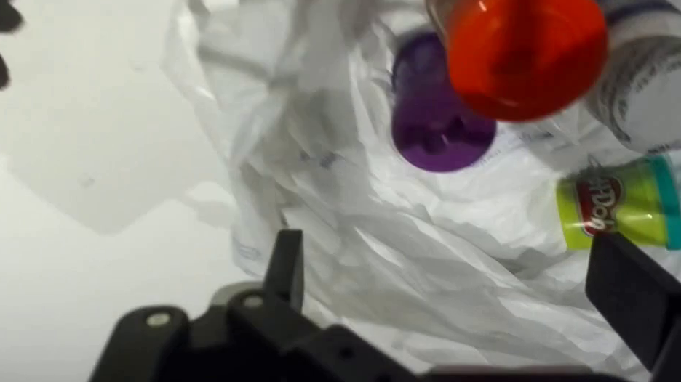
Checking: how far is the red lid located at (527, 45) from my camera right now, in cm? 14.7
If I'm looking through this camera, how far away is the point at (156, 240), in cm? 38.2
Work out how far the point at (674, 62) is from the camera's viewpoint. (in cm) 17.5
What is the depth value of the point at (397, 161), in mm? 304
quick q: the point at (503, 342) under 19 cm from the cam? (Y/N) N
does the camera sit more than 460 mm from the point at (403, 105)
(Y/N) N
